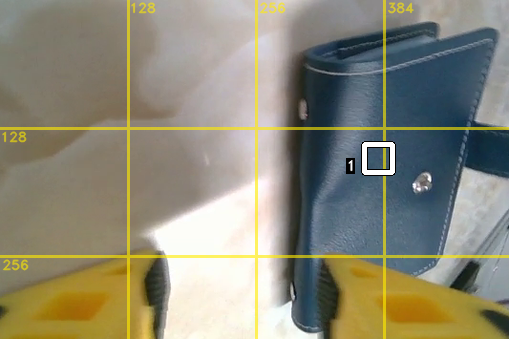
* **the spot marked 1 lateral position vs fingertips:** right by 0.043 m
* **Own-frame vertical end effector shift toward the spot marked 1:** up
